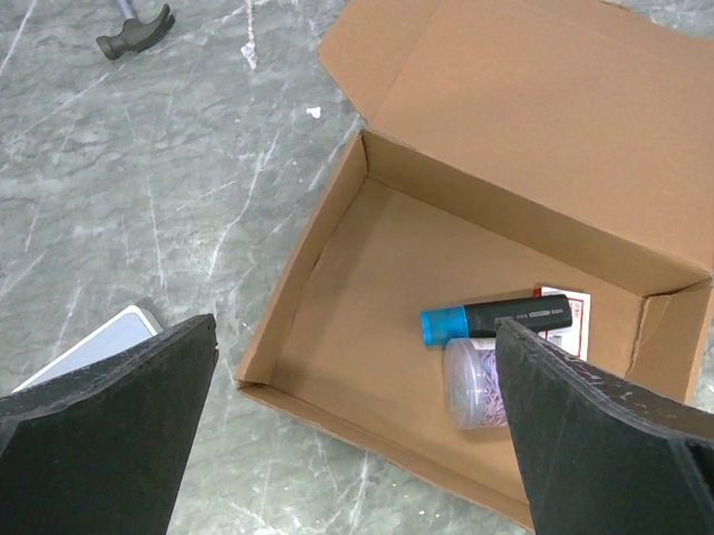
> If a curtain were drawn across the photo starting from the left edge, would the red-and-white card located at column 578, row 303 be hidden before the centre is?
No
> Seen from the camera, to align the gripper with the blue cap located at column 445, row 327, should I move the blue cap located at column 445, row 327 left or right?
Left
> Suppose the photo is turned upside down. Does the red-and-white card located at column 578, row 303 end up nearer the bottom than the hammer located at column 136, row 31?
No
> If the blue cap located at column 445, row 327 tows the red-and-white card located at column 578, row 303 behind it, which way is the pair heading in the image, right or left?
Left
> Which way must the camera pan, left or right, for the hammer located at column 136, row 31 to leave the frame without ever passing the middle?
Right
